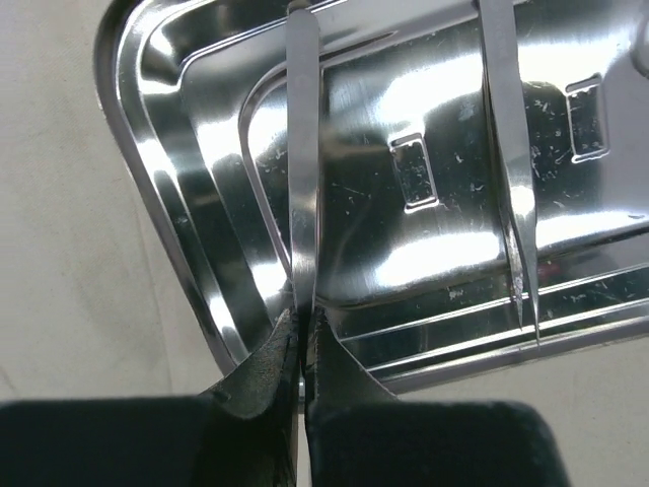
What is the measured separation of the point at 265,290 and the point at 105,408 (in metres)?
0.122

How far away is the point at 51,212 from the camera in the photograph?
5.94 inches

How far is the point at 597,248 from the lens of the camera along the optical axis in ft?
0.474

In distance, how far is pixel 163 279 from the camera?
15.7cm

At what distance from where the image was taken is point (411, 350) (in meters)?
0.161

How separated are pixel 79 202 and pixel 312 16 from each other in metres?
0.109

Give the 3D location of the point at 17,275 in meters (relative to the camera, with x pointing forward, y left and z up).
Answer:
(0.160, 0.129, -0.012)

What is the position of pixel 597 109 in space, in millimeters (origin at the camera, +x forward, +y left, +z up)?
(130, -88, 46)

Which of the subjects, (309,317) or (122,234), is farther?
(122,234)

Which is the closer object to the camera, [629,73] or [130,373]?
[629,73]

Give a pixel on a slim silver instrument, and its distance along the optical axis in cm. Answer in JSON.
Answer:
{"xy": [304, 183], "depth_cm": 13.7}

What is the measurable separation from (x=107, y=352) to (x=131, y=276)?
0.039 m

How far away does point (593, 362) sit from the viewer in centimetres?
16.1

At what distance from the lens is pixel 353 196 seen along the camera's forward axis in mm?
142

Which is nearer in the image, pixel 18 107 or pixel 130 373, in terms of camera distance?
pixel 18 107

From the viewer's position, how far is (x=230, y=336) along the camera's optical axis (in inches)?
6.29

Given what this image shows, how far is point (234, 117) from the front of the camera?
0.444ft

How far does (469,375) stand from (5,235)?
0.640 feet
